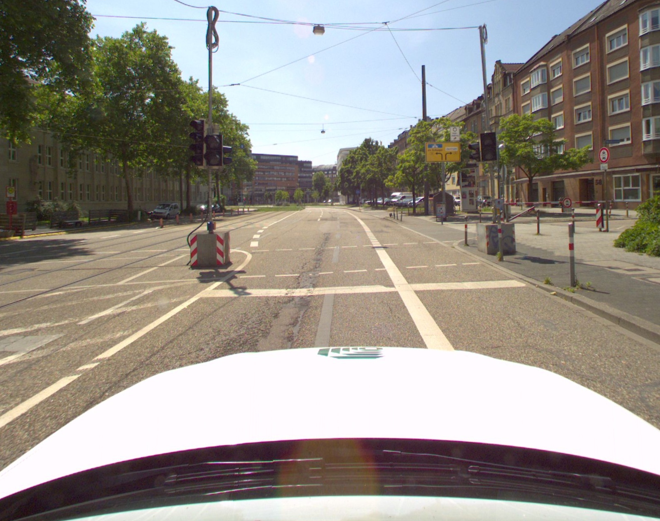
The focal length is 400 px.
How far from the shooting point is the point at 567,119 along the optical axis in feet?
121

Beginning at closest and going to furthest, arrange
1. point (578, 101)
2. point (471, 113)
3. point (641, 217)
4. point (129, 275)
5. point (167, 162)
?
point (129, 275), point (641, 217), point (578, 101), point (167, 162), point (471, 113)

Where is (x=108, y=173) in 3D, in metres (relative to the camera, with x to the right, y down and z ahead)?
(-28.23, -11.18, 51.12)

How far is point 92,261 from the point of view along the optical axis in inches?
456

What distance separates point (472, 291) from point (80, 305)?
6.11 meters

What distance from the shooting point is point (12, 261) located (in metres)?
11.9

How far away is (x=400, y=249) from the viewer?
39.5 ft

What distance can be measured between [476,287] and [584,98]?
125 ft

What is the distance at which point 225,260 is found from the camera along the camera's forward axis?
9634 mm

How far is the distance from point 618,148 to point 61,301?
3936 cm

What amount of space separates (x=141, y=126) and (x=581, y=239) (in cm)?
3589

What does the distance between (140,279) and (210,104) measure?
425 cm

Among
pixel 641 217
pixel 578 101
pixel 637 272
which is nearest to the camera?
pixel 637 272

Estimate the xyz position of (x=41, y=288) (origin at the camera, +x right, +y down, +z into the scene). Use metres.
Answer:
(-5.45, 0.47, 7.98)

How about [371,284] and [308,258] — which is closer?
[371,284]

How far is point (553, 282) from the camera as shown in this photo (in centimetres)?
675

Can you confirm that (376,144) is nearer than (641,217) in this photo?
No

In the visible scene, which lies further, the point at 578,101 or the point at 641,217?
the point at 578,101

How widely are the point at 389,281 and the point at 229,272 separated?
364 centimetres

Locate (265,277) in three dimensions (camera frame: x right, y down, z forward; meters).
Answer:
(-1.29, 0.30, 8.28)

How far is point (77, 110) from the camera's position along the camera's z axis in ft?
98.6

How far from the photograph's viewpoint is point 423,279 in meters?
7.55

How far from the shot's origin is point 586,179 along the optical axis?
1445 inches
